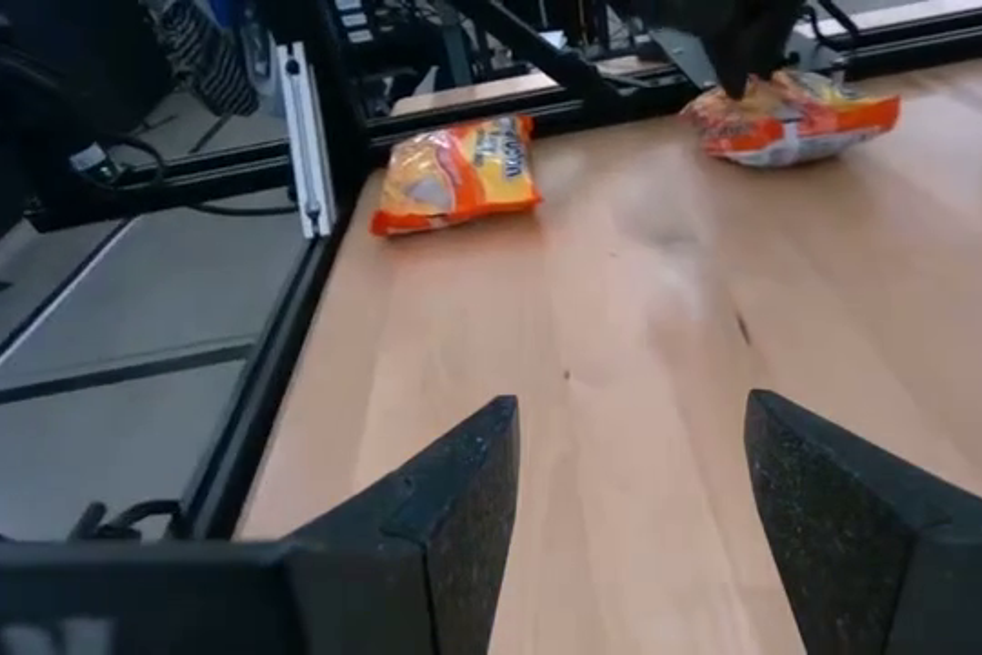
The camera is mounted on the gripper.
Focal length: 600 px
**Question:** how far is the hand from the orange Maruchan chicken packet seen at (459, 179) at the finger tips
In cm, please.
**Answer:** 32.4 cm.

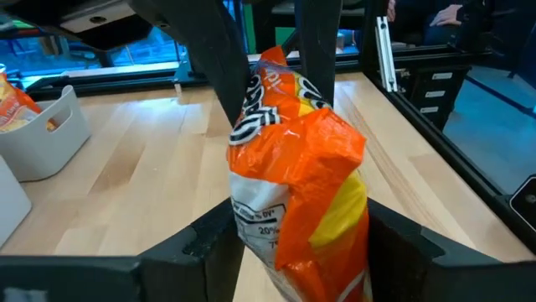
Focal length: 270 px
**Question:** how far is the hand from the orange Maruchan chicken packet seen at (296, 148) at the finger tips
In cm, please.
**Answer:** 4.8 cm.

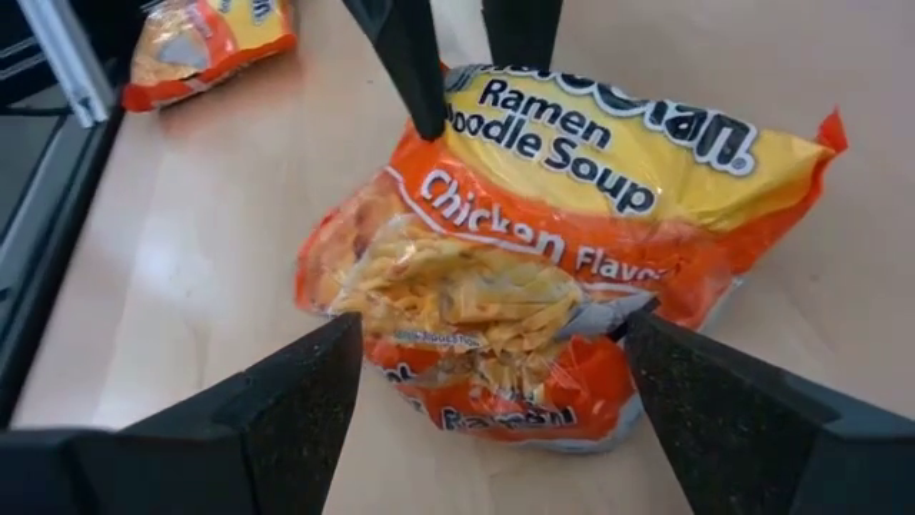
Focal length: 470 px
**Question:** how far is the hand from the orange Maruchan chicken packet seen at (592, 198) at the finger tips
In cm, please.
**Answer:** 3.8 cm.

